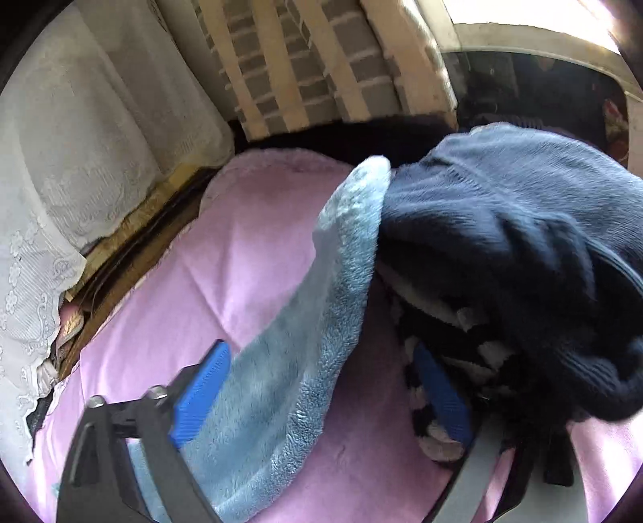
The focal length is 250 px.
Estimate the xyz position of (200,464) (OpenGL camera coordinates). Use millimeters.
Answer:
(-83, -129, -112)

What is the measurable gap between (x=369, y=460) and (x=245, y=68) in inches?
19.43

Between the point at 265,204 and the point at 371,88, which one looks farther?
the point at 265,204

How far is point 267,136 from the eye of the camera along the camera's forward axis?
0.39 m

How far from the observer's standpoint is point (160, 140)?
381 mm

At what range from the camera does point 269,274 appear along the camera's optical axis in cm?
22.4

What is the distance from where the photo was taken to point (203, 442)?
12.4 cm

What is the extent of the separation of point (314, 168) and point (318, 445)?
338mm

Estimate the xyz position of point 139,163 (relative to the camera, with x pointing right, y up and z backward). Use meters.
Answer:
(-0.372, 0.221, -0.356)

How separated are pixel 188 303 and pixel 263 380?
133 millimetres

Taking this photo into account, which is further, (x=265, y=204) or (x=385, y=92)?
(x=265, y=204)

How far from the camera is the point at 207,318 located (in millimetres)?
209

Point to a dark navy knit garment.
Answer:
[523,250]

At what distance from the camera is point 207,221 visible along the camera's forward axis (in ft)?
1.03

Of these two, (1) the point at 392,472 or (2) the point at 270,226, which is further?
(2) the point at 270,226

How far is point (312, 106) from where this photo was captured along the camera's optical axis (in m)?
0.31

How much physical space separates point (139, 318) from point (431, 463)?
32.3cm

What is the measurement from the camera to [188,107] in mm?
396
